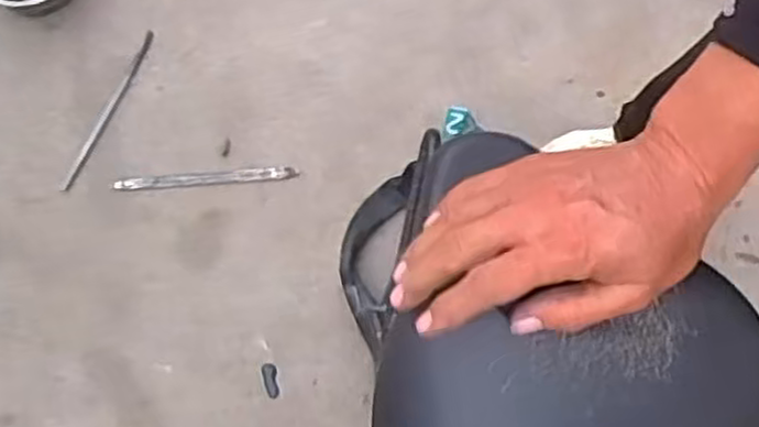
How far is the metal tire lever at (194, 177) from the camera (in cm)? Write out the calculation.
Endpoints: (112, 185), (298, 171)
True size: about 29.4 cm
Size in the image = sqrt((298 - 112)^2 + (185 - 171)^2) = 187 px
Focal length: about 800 px
Depth = focal length * true size / size in the image = 800 * 29.4 / 187 = 125.8 cm
